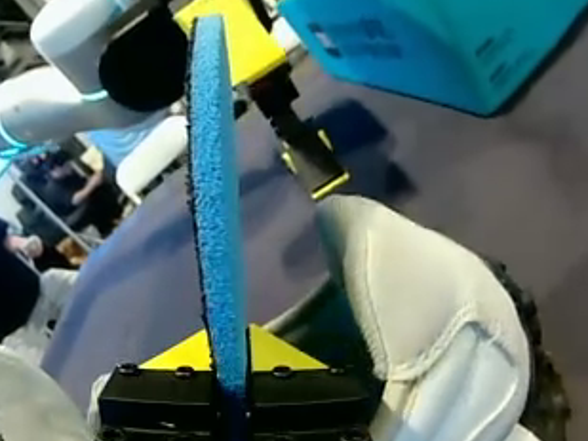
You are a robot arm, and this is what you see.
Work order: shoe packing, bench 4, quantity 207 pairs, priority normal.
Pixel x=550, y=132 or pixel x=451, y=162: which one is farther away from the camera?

pixel x=451, y=162

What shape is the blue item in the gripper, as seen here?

It looks like a long, thin strip.

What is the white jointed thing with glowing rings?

It is a robot arm.

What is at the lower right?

It is a white shoe.

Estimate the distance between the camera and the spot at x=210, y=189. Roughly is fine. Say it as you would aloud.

eighty millimetres

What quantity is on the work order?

The work order lists a quantity of 207 pairs.

